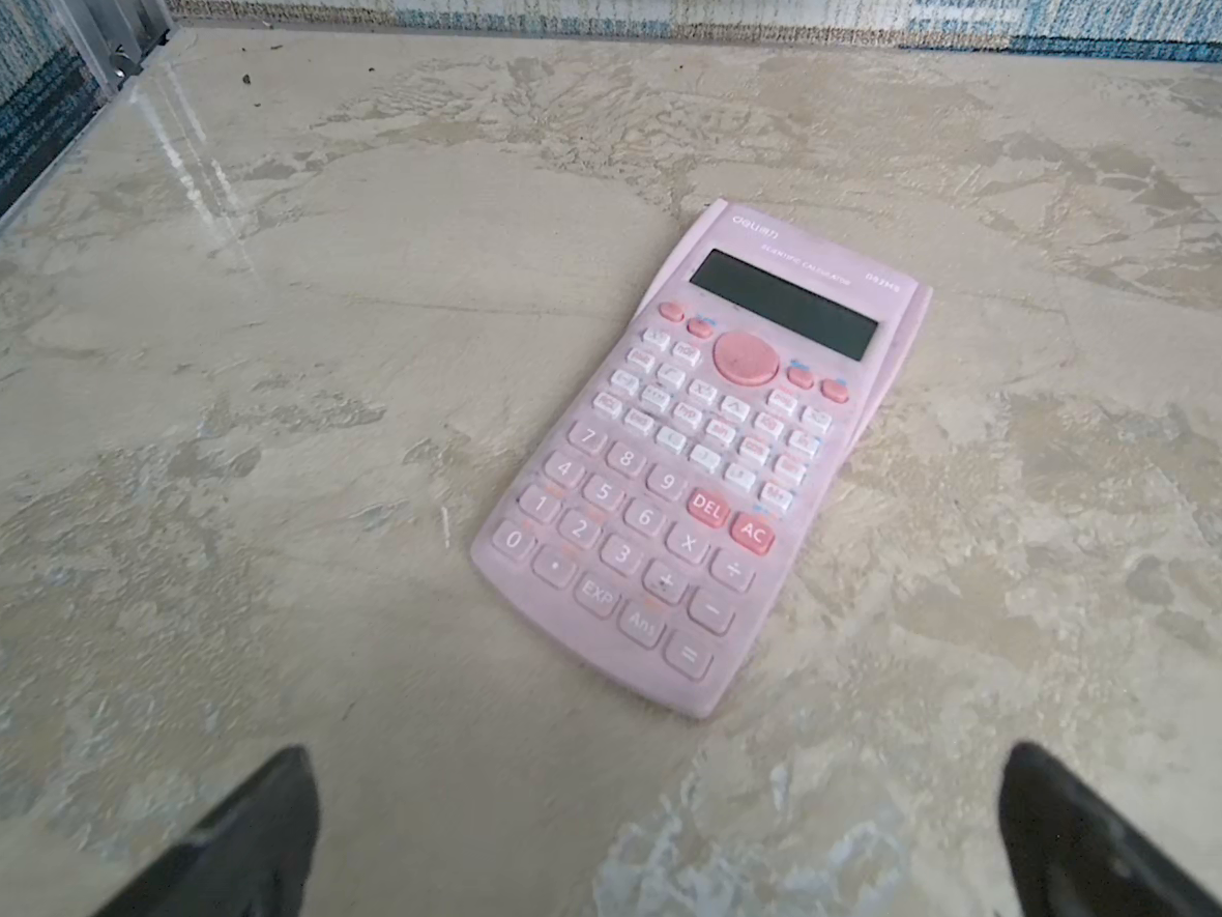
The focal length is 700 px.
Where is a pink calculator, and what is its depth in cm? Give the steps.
Location: (643, 536)
Opposite edges: (585, 384), (819, 508)
Apparent size = √((819 − 585)² + (508 − 384)²) = 265 px
Physical size ≈ 7.5 cm
Depth = focal length × physical size / apparent size = 700 × 7.5 / 265 = 19.8 cm
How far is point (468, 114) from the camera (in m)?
0.314
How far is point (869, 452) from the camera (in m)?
0.211
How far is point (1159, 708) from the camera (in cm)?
17.0
